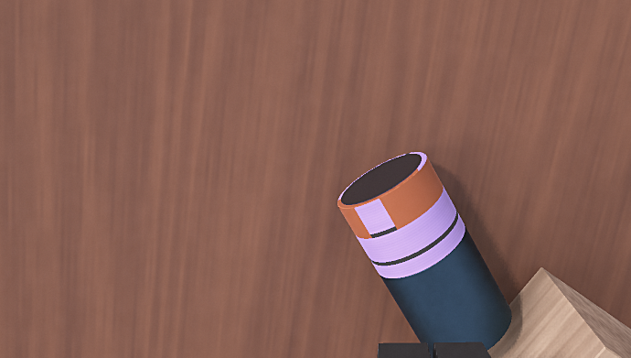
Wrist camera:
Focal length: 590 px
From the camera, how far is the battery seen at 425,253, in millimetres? 142
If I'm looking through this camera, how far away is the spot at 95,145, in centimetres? 16.3
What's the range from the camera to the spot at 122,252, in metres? 0.172
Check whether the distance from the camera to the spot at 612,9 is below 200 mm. Yes.
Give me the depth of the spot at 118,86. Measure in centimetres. 15.9
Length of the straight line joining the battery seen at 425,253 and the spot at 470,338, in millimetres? 26
